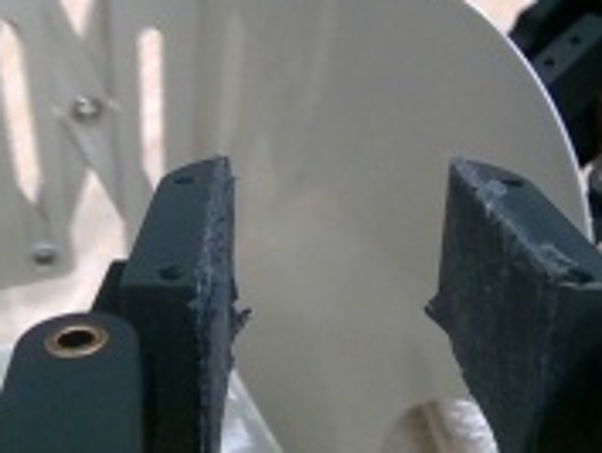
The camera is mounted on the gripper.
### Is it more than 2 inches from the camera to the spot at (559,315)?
Yes.

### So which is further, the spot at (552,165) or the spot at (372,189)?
The spot at (372,189).

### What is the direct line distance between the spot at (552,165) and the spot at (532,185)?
0.2 inches.

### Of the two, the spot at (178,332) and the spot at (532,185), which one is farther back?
The spot at (532,185).

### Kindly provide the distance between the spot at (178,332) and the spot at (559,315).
1.5 inches.

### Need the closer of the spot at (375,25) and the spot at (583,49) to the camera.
The spot at (375,25).

